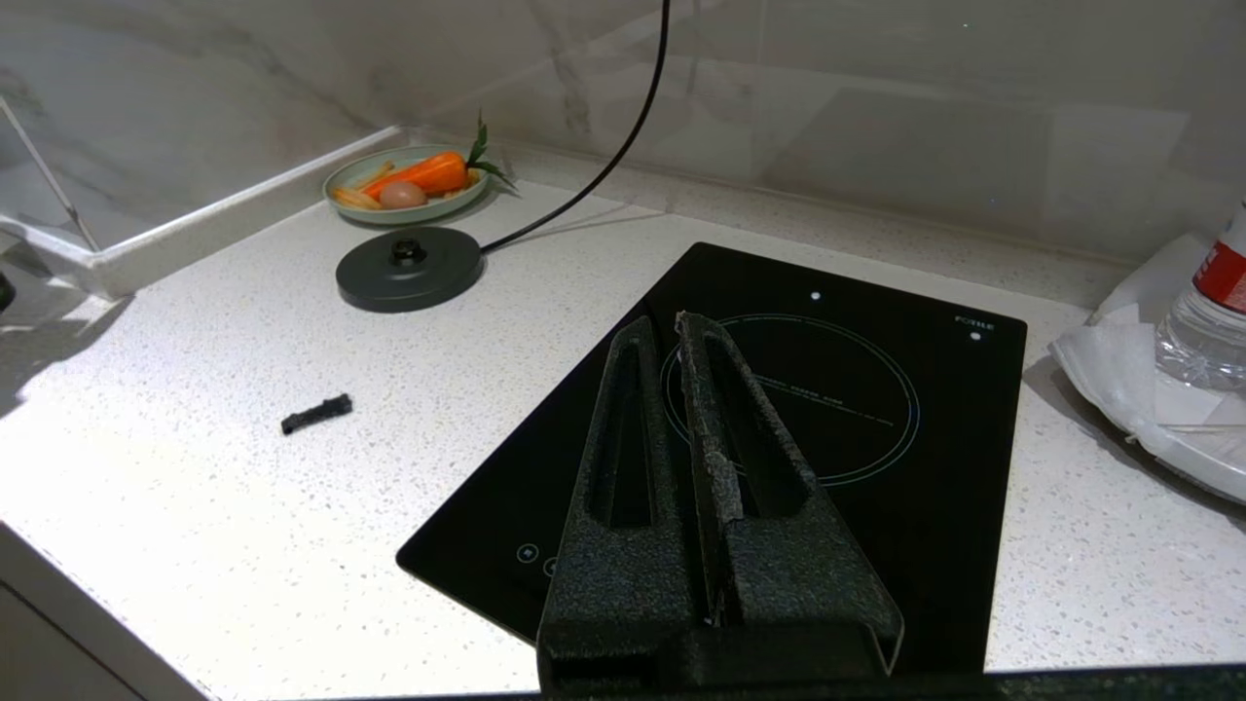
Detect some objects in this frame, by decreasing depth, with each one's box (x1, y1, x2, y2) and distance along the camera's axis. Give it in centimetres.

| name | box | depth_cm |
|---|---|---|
| green plate | [322, 145, 492, 226] | 78.4 |
| orange carrot | [361, 115, 513, 200] | 72.2 |
| brown egg | [379, 182, 428, 209] | 69.8 |
| small black object | [336, 227, 483, 313] | 60.3 |
| small black object | [281, 393, 352, 435] | 48.1 |
| black induction cooktop | [397, 243, 1026, 675] | 45.6 |
| white paper towel | [1050, 235, 1246, 503] | 38.8 |

